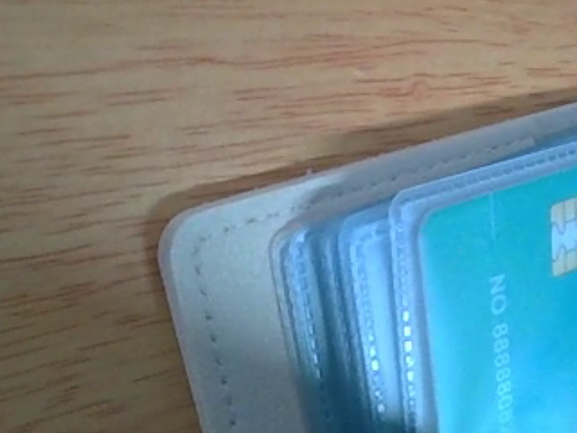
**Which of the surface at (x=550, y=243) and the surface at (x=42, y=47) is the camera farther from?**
The surface at (x=550, y=243)

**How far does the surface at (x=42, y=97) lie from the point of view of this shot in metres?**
Approx. 0.075m

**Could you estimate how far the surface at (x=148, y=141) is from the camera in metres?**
Approx. 0.080m

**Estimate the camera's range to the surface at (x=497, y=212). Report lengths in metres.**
Approx. 0.091m

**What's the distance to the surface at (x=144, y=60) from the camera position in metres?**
Approx. 0.078m

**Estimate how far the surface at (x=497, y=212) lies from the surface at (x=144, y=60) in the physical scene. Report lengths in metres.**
Approx. 0.047m

